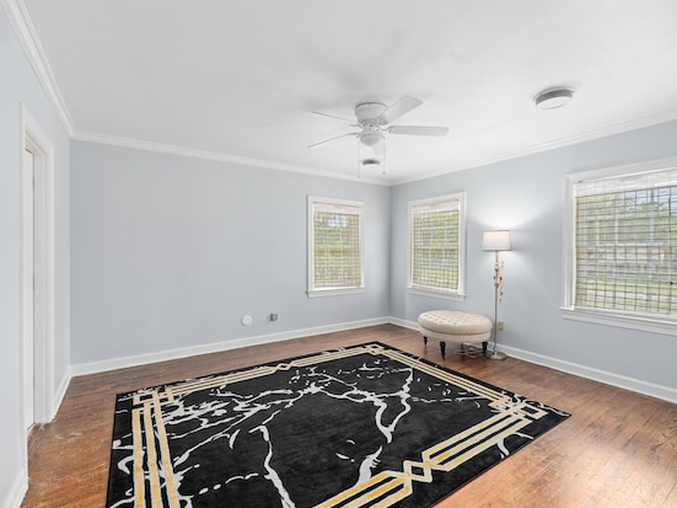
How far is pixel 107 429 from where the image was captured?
2.79 m

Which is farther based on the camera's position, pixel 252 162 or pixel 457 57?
pixel 252 162

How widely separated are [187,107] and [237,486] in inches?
122

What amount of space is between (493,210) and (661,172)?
5.88ft

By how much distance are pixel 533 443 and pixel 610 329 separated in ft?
6.46

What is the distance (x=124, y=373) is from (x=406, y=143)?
4258 millimetres

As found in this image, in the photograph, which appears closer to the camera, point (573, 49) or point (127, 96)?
point (573, 49)

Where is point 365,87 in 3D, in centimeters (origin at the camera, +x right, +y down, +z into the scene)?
(22, -133, 281)

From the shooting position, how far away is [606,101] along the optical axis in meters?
3.10

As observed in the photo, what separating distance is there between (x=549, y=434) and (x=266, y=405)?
2364 mm

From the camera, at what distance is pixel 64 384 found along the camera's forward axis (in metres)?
3.52

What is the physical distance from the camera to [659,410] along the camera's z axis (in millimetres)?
3167

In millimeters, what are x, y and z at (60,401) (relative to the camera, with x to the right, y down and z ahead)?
(-2574, 1368, 3248)

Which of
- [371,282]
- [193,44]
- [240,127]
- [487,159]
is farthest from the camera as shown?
[371,282]

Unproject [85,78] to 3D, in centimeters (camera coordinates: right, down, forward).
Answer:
(-195, -135, 270)

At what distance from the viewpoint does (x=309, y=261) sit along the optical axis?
223 inches

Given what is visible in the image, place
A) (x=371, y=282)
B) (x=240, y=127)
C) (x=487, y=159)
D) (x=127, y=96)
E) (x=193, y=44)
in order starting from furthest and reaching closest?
(x=371, y=282), (x=487, y=159), (x=240, y=127), (x=127, y=96), (x=193, y=44)

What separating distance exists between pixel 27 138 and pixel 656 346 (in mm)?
5683

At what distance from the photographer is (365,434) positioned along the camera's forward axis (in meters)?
2.74

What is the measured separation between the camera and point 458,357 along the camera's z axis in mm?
4612

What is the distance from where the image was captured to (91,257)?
13.2 feet

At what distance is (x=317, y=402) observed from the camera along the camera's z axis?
331 cm

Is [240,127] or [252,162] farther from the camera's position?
[252,162]
